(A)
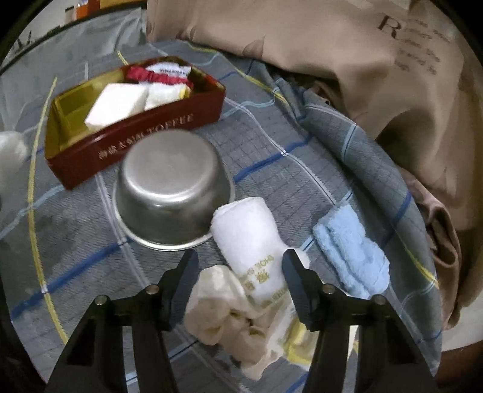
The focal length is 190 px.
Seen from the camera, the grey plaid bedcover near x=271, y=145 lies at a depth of 23.9 cm.
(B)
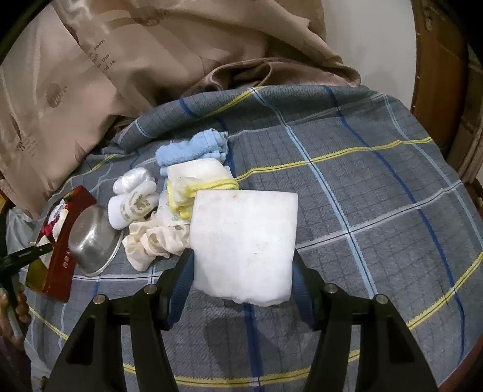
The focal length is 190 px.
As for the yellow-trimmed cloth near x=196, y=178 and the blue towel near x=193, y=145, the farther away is the blue towel.
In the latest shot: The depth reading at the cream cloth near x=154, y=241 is 16.9 cm.
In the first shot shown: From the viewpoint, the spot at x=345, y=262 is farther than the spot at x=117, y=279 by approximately 4.4 cm.
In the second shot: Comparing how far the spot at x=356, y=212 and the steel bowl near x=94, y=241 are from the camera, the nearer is the spot at x=356, y=212.
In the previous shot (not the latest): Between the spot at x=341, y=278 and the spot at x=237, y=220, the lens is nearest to the spot at x=237, y=220.
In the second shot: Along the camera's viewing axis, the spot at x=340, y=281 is 12.9 cm out.
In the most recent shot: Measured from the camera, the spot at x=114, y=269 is 19.2 cm away.
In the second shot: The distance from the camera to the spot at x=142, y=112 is 31.3 cm.
